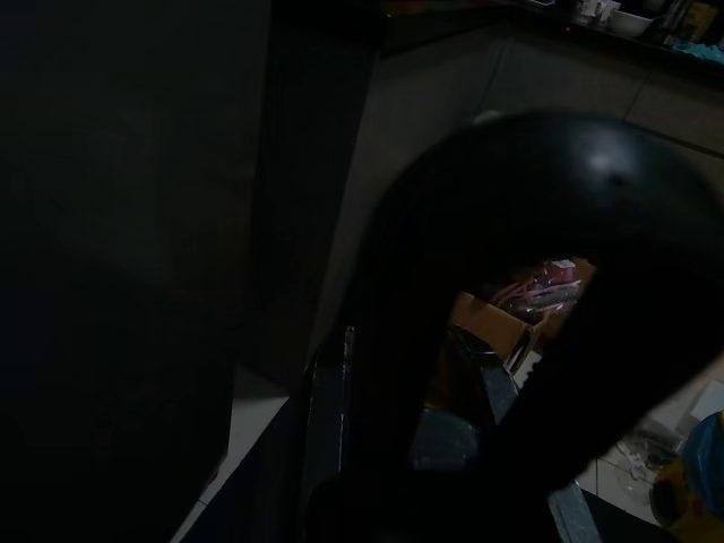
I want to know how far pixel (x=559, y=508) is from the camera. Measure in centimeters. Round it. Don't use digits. Six centimetres.
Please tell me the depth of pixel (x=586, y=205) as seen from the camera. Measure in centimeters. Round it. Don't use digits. Four centimetres.
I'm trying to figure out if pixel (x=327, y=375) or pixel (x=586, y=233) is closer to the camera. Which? Pixel (x=586, y=233).
